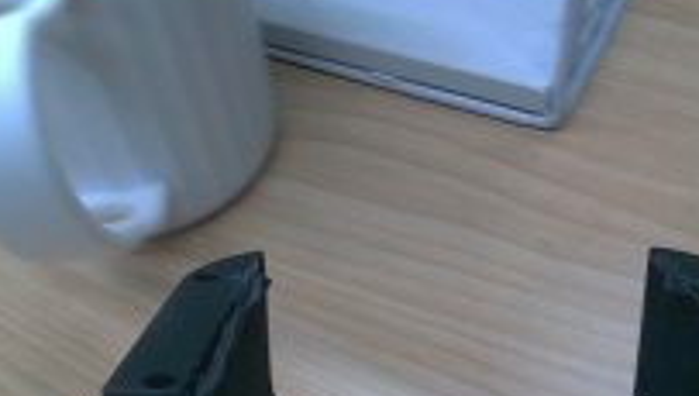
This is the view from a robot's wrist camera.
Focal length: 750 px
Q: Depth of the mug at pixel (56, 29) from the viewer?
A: The distance between the lens and the mug at pixel (56, 29) is 5.7 inches.
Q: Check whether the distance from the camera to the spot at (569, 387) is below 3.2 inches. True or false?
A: false
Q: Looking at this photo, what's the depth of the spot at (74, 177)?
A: Along the camera's viewing axis, the spot at (74, 177) is 7.4 inches out.
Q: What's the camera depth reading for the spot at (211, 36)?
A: In this image, the depth of the spot at (211, 36) is roughly 7.2 inches.
